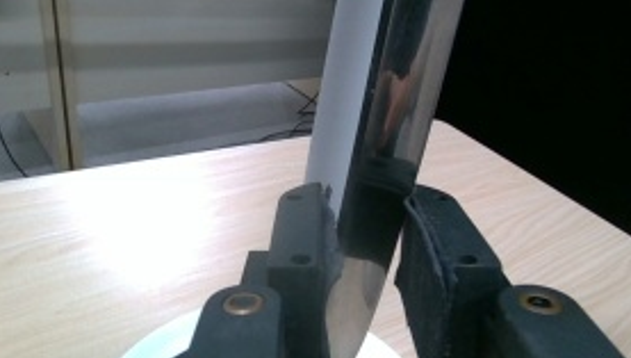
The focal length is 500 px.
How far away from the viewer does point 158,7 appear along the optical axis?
1447mm

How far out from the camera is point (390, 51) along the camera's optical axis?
0.297ft

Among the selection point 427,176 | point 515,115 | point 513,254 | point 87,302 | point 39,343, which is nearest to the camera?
point 39,343

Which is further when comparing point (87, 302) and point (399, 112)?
point (87, 302)

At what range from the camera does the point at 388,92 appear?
93 millimetres

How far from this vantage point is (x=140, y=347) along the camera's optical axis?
300 millimetres

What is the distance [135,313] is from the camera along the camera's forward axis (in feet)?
1.109

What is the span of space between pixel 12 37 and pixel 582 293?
135.1cm

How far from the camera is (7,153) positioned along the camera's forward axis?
1473 millimetres

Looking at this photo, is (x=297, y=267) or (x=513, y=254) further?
(x=513, y=254)

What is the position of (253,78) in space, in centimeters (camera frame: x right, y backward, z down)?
(-22.2, -180.0, -36.1)

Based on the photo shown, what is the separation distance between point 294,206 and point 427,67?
3.6cm

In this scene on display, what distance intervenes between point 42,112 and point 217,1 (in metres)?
0.627

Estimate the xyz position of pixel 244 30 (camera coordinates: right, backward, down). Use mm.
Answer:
(-236, -1668, -494)

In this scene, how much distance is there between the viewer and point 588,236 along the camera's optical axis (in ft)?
1.742

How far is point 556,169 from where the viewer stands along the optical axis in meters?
1.249

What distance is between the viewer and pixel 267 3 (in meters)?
1.665

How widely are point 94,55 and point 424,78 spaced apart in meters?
1.502

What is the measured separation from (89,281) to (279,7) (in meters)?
1.503

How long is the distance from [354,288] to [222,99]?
2.067m

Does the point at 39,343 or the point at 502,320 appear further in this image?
the point at 39,343

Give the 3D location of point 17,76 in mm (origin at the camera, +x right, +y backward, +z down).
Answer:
(-777, -1292, -267)

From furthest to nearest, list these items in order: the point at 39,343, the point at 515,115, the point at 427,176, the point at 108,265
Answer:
the point at 515,115
the point at 427,176
the point at 108,265
the point at 39,343
